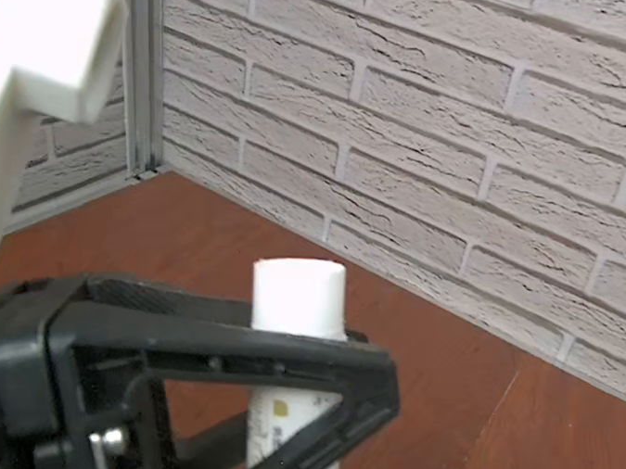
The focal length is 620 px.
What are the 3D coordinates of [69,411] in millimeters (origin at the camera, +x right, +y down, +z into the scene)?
(-47, 33, 129)

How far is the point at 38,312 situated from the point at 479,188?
56.7 cm

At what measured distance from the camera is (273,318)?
0.530ft

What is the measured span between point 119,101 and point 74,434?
790 millimetres

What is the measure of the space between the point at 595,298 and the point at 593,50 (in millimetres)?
234

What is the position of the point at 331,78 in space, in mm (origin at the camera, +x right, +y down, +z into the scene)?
(25, -165, 720)

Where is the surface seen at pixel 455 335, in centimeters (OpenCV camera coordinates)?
(15.3, 10.2, 64.5)

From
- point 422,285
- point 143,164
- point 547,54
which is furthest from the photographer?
point 143,164

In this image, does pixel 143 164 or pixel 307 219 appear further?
pixel 143 164

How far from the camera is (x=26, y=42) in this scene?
5.42 inches

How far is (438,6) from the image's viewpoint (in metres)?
0.619

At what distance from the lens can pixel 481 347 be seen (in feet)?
2.082

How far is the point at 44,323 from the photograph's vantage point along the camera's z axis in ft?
0.439

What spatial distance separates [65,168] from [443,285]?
494 mm

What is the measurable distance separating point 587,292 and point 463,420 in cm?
19.5

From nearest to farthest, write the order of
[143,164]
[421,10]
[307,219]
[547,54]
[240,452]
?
[240,452], [547,54], [421,10], [307,219], [143,164]

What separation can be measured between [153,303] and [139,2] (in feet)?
2.352

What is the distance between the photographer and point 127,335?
13.4 centimetres

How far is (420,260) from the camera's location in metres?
0.724

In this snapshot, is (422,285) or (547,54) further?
(422,285)

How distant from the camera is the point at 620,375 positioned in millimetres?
622

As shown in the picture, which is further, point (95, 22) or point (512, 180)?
point (512, 180)

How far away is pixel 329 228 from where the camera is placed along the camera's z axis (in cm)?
78.8
